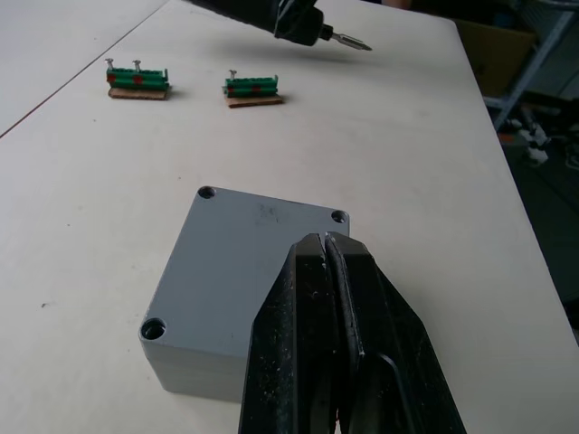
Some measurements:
the depth at the spot at pixel (x=29, y=105)? Answer in a sentence.
Its depth is about 27.7 cm.

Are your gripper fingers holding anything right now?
No, the black fingers are closed together with nothing visible held between them.

From this vantage point, how far off is the lid near (x=243, y=270)? Answer in a sentence.
I'd say 14.1 cm.

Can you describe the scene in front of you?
I'm looking down at a pale work table with a grey box that has holes at its visible corners, partly hidden by my black gripper. Further back are two small green holders on brown bases with screws standing in them, and a black tool with a metal bit. Past the right edge of the table there is a darker floor area with some clutter and a metal frame.

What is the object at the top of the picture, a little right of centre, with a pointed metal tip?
A black tool with a screwdriver-like bit

